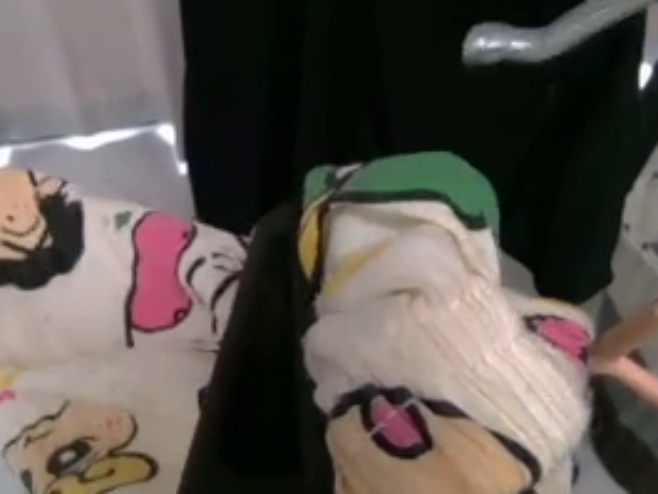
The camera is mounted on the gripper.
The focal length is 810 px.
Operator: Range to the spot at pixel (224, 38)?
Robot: 70.8 centimeters.
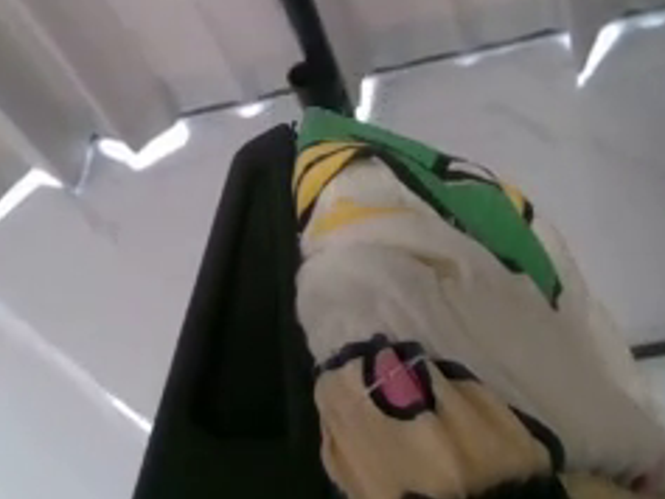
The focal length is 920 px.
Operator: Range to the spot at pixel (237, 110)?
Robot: 163.8 centimeters.
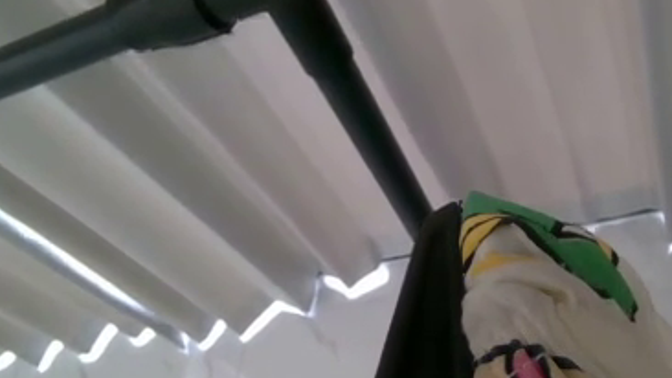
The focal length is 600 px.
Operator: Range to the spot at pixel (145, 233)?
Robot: 139.6 centimeters.
